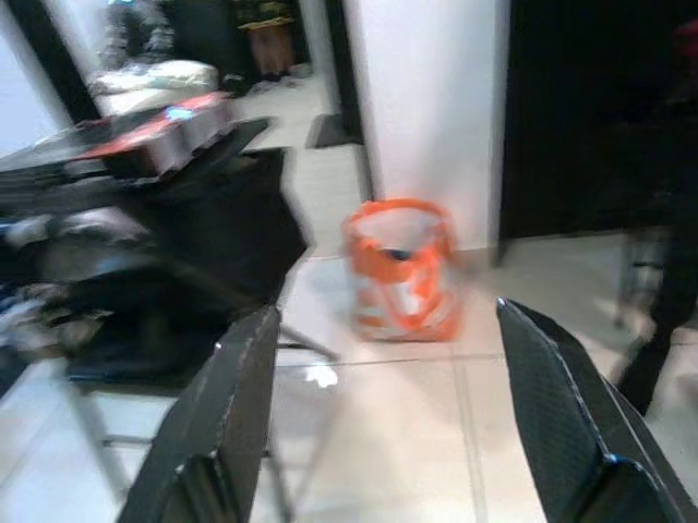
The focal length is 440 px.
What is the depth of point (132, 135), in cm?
78.5
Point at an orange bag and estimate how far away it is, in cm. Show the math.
Position in the image: (402, 269)
Endpoints: (352, 274), (450, 267)
Apparent size = √((450 − 352)² + (274 − 267)²) = 98 px
Real size ≈ 25.6 cm
Depth = focal length × real size / apparent size = 440 × 25.6 / 98 = 114.9 cm
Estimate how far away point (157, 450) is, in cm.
7.0
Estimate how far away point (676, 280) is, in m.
0.83
